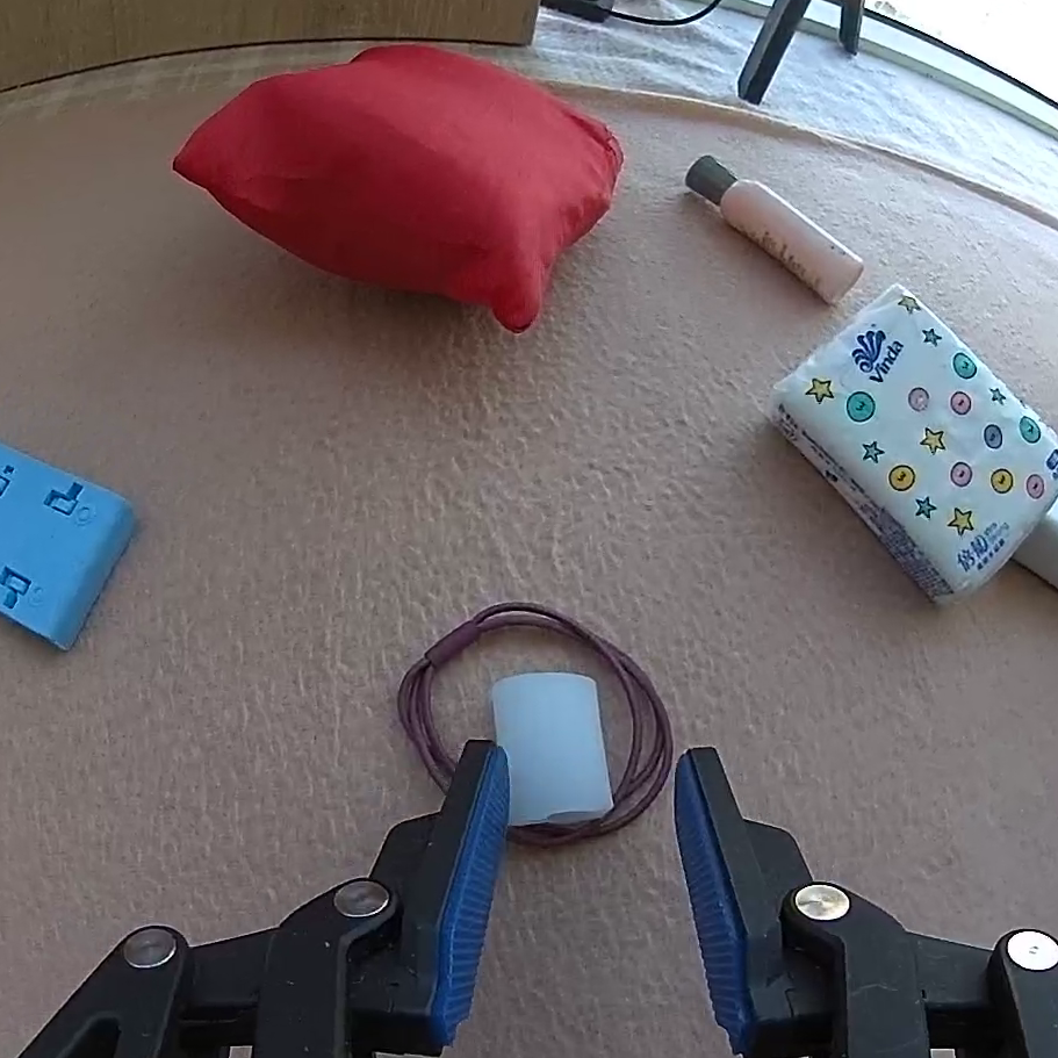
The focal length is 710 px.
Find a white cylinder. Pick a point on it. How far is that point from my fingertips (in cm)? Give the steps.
Where the fingertips would meet: at (589, 760), depth ≈ 13.1 cm
White cylinder: at (551, 739), depth ≈ 13.2 cm
Ahead = object depth − fingertip depth = 13.2 − 13.1 = 0.1 cm
Right of the fingertips ≈ -0.7 cm
Down from the fingertips ≈ -0.4 cm
Distance = √(ahead² + right² + down²) = √(0.1² + (-0.7)² + (-0.4)²) = 0.8 cm
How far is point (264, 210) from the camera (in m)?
0.143
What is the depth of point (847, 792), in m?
0.154
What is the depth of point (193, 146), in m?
0.131
